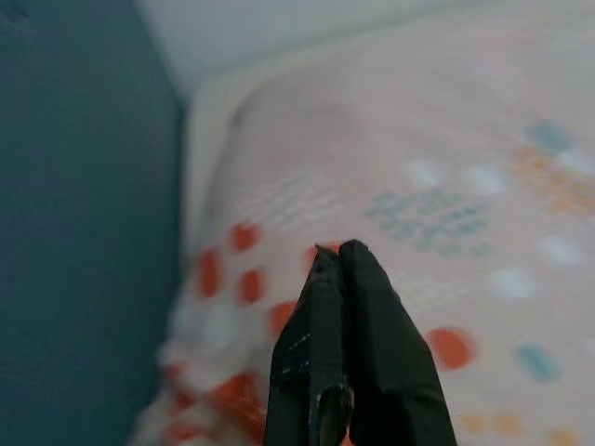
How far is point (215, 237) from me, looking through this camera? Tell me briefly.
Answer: About 9.6 inches from the camera.
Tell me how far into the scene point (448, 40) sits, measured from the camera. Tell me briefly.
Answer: Looks like 13.7 inches.
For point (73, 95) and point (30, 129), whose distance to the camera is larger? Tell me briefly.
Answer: Point (73, 95), by depth.
